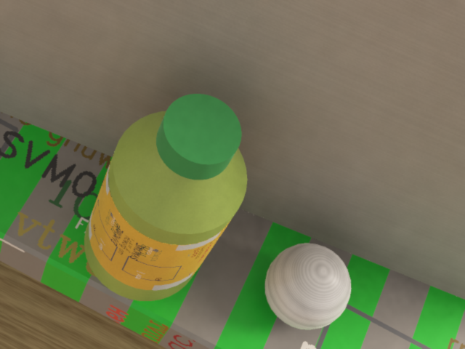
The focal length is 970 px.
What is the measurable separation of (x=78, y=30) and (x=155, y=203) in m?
0.08

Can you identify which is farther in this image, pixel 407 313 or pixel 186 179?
pixel 407 313

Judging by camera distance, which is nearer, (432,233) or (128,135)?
(128,135)

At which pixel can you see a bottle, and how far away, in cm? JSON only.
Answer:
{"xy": [166, 198], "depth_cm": 37.1}

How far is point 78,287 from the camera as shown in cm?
45.3

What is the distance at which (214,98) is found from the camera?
1.208 feet

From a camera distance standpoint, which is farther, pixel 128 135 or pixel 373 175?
pixel 373 175

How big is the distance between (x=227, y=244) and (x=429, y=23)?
0.575ft

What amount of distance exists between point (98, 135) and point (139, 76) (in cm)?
6.0

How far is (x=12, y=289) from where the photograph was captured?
127.4 centimetres

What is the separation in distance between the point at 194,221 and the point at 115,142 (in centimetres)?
10.1

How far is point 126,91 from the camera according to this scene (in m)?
0.42

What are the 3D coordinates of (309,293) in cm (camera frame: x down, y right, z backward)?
(5.3, 3.4, -43.1)

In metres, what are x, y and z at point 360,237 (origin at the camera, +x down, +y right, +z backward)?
(0.031, 0.062, -0.472)

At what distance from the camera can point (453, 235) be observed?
1.466 feet

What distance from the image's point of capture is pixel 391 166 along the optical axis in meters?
0.41

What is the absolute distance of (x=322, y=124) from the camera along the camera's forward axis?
404 millimetres

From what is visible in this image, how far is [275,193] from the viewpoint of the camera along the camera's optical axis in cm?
46.1
